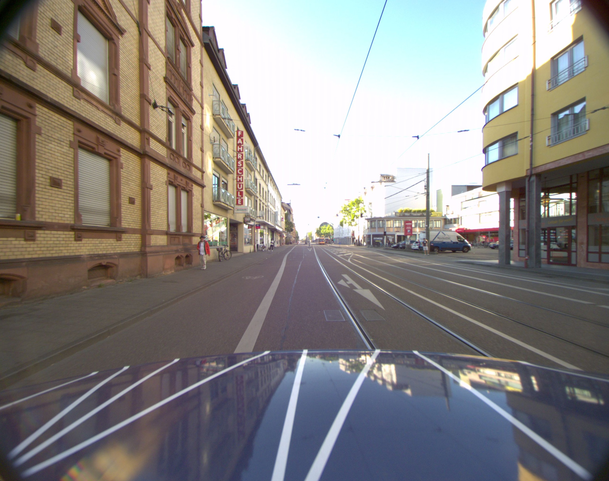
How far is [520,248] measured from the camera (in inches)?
583

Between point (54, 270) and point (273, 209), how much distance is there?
128 ft

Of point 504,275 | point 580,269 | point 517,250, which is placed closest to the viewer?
point 504,275

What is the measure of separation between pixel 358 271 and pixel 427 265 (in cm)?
574

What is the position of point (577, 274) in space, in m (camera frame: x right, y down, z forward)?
(12.07, 1.39, 9.49)

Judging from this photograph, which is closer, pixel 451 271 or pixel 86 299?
pixel 86 299

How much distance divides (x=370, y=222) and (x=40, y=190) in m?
47.9

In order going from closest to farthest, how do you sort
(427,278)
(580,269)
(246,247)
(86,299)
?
(86,299)
(427,278)
(580,269)
(246,247)

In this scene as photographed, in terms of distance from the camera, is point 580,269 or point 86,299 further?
point 580,269

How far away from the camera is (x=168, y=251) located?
9.11m

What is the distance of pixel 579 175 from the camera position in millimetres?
11485

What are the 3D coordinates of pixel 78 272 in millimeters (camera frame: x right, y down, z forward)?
(-5908, 777, 5571)

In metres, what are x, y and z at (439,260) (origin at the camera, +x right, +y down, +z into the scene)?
(10.94, 1.44, 17.55)

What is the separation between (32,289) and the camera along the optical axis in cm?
459

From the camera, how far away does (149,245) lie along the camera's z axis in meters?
8.08

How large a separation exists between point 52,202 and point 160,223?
368 centimetres

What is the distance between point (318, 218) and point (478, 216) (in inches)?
1194

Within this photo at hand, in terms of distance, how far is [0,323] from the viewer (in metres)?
3.90

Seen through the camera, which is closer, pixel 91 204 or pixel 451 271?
pixel 91 204

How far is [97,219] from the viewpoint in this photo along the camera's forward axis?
6.39 metres

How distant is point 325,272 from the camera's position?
11095 mm

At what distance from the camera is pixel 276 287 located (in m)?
7.85

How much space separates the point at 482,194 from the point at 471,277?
39.6 metres
